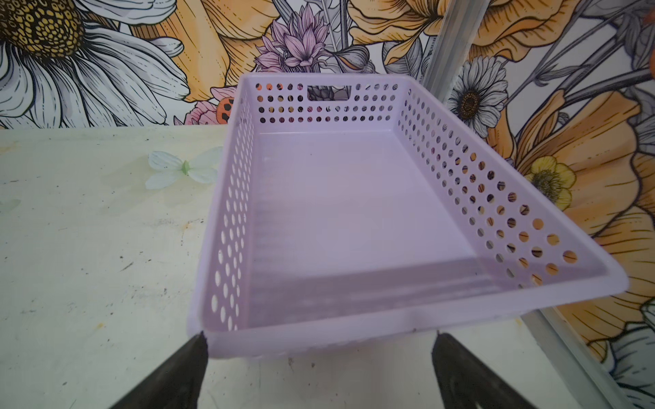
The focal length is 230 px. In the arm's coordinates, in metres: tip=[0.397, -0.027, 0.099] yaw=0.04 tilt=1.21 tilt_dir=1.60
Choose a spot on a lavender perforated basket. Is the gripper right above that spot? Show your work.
Lavender perforated basket: pixel (378, 229)
Spot straight below the gripper: (313, 387)
Gap right in the image ≈ 0.070 m
Gap up in the image ≈ 0.135 m
Image right, in the arm's axes = (cos(yaw), sin(yaw)) = (cos(0.04), sin(0.04)) = (0.999, 0.040)
Image up, in the arm's axes = (-sin(yaw), cos(yaw)) = (-0.040, 0.999)
Move = gap right × image right + gap up × image up = 0.070 × (0.999, 0.040) + 0.135 × (-0.040, 0.999) = (0.065, 0.138) m
Goal = tip + move = (0.397, -0.027) + (0.065, 0.138) = (0.462, 0.111) m
Length of the move = √(0.065² + 0.138²) = 0.153 m
Lined up (within 0.02 m)? 0.153 ≥ 0.02, so no
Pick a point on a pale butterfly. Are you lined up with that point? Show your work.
Pale butterfly: pixel (164, 162)
Spot straight below the gripper: (313, 387)
Gap right in the image ≈ -0.209 m
Gap up in the image ≈ 0.239 m
Image right, in the arm's axes = (cos(yaw), sin(yaw)) = (cos(0.04), sin(0.04)) = (0.999, 0.040)
Image up, in the arm's axes = (-sin(yaw), cos(yaw)) = (-0.040, 0.999)
Move = gap right × image right + gap up × image up = -0.209 × (0.999, 0.040) + 0.239 × (-0.040, 0.999) = (-0.218, 0.230) m
Goal = tip + move = (0.397, -0.027) + (-0.218, 0.230) = (0.179, 0.203) m
Length of the move = √((-0.218)² + 0.230²) = 0.317 m
Lined up (within 0.02 m)? 0.317 ≥ 0.02, so no
